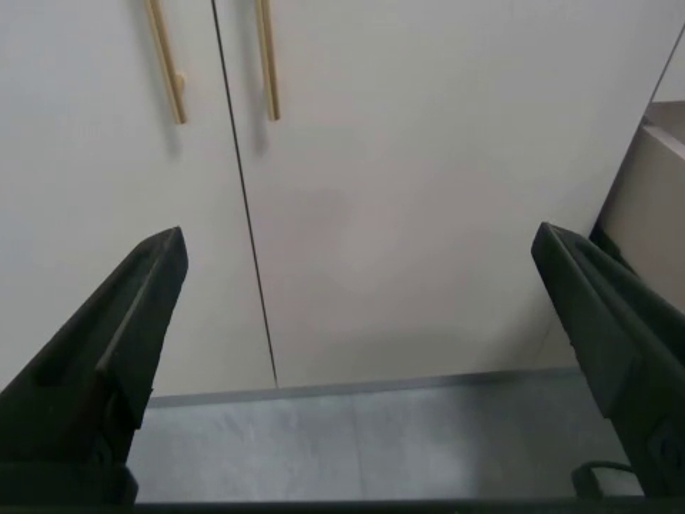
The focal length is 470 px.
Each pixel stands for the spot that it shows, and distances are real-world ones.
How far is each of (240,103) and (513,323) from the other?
1.389 feet

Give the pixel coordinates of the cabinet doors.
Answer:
[344, 186]

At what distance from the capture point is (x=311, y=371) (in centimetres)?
59.2

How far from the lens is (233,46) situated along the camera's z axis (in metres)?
0.33

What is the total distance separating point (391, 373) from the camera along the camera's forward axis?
621 mm

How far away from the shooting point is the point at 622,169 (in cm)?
47.2

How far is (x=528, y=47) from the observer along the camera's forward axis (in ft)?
1.18

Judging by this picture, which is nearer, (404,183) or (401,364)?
(404,183)

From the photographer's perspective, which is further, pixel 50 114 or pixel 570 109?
pixel 570 109

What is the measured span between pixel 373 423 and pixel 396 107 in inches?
20.10

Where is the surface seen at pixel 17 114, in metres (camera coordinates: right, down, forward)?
(-0.244, -0.107, 0.338)

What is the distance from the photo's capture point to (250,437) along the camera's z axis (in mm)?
700

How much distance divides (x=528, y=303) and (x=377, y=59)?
1.172 ft

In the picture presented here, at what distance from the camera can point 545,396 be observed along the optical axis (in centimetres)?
75.9

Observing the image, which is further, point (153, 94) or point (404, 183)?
point (404, 183)

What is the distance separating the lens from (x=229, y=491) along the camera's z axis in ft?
2.14

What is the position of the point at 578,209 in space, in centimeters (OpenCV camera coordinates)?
(23.9, -4.9, 47.7)

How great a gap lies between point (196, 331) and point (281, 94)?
0.942 ft
